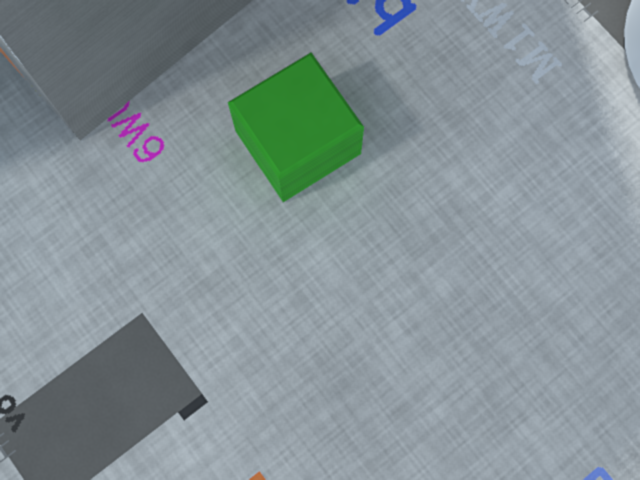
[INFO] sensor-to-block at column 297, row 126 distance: 294 millimeters.
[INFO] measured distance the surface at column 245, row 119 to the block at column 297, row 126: 17 millimeters.
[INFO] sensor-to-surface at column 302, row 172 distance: 299 millimeters.
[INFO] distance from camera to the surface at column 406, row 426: 299 millimeters.
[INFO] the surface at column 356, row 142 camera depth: 305 millimeters.
